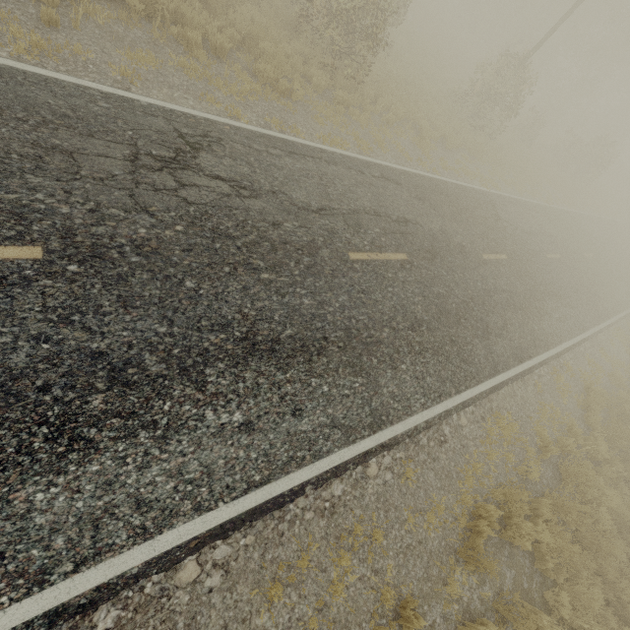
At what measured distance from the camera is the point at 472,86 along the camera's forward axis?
16.2 meters

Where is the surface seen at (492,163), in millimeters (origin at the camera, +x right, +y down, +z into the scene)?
(9519, -8095, 16875)

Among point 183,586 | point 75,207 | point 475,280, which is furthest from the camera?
point 475,280

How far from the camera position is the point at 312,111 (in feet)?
31.2

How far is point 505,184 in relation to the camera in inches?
653

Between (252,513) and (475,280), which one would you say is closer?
(252,513)

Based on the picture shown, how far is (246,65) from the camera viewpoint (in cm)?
876

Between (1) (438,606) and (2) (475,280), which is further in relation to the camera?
(2) (475,280)

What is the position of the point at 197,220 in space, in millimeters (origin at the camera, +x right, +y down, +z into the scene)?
(-1981, -1583, 5305)

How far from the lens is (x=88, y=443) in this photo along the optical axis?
11.1 feet

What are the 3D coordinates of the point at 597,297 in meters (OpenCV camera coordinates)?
(13.74, -0.84, 15.34)

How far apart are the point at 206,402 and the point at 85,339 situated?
1.62 m

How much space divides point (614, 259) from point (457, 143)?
1596 centimetres

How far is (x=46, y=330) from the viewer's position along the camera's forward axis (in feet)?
11.8

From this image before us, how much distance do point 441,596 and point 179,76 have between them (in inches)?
442

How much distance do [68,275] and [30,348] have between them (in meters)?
1.00

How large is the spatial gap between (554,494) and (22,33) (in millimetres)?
13610

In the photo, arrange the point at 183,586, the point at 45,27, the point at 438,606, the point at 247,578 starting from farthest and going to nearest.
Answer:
the point at 45,27, the point at 438,606, the point at 247,578, the point at 183,586

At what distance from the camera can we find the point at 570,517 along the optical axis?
22.0ft

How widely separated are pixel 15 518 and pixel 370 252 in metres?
6.93

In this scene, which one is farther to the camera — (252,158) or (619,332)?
(619,332)

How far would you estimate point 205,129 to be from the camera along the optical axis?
21.3 ft

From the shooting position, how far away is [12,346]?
3.39 meters
